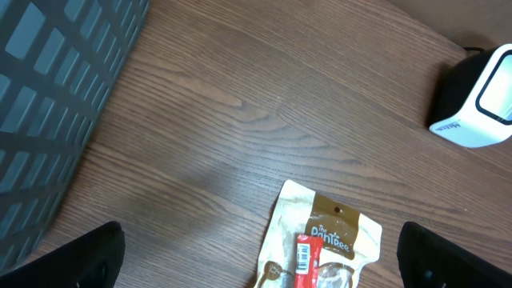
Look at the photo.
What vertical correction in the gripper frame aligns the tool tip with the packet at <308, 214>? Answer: 149 mm down
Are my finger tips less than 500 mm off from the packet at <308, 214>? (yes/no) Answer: Yes
